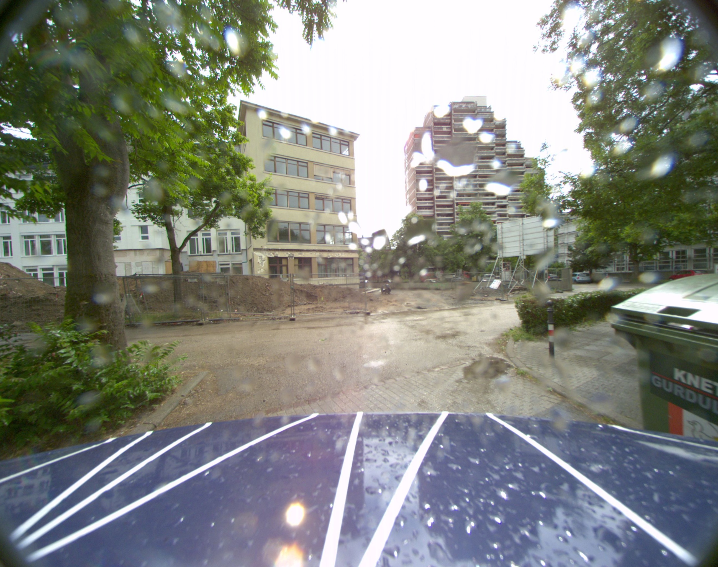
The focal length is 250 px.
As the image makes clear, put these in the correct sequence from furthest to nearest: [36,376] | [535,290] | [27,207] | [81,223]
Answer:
1. [535,290]
2. [81,223]
3. [36,376]
4. [27,207]

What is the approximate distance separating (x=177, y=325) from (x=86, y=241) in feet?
27.1

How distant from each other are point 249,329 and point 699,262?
5436 cm

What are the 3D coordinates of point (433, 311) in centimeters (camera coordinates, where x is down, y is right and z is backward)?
(120, 349, -1211)

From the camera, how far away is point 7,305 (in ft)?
34.4

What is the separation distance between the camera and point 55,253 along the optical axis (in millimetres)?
3061

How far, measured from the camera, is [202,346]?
7.12 metres

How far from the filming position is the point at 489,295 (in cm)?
1870

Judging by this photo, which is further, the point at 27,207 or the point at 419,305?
the point at 419,305

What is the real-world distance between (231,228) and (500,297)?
104 ft

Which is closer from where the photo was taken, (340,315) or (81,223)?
(81,223)

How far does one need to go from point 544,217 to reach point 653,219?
620 cm

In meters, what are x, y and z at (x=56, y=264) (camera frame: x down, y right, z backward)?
(-0.26, -3.69, -3.05)

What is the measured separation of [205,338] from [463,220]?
32.5m

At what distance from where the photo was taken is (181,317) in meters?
10.8

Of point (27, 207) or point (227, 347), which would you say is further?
point (227, 347)

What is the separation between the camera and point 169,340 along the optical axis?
8.01 metres

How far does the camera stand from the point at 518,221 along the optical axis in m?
24.2

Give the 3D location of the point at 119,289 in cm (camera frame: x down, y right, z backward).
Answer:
(21, -1560, -1634)

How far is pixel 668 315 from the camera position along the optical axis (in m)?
1.32

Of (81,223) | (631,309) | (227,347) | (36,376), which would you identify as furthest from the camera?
(227,347)

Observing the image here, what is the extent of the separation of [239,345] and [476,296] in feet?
52.7

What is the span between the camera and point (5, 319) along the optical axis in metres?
9.80
